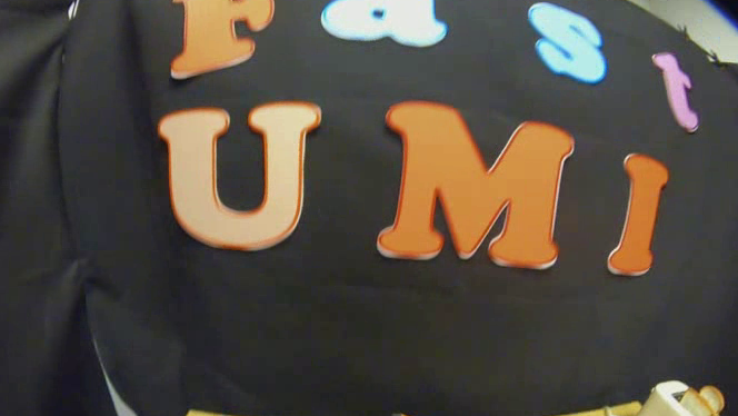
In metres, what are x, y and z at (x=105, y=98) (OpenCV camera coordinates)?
(-0.589, -0.339, 0.636)

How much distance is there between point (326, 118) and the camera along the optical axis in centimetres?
62.5

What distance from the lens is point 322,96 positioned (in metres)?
0.624

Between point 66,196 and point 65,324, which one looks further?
point 66,196

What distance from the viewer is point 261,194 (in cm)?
64.4

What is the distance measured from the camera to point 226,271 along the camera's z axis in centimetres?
65.5

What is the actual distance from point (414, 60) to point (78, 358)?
1.083 metres

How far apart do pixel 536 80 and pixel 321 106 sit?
43.1cm

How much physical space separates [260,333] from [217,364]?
17.3 cm

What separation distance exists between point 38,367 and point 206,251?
517 millimetres

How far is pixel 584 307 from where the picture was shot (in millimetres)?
650

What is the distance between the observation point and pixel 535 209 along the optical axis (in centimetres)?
63.2

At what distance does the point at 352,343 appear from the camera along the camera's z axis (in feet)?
2.135

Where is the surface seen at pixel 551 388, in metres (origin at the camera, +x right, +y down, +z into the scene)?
(0.458, 0.443, 0.659)

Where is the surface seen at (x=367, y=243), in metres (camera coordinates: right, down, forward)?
(-0.003, 0.071, 0.636)

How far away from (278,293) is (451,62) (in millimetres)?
610

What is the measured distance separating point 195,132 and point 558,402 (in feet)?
3.525

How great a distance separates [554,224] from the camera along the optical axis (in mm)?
636

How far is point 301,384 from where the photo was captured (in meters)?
0.662
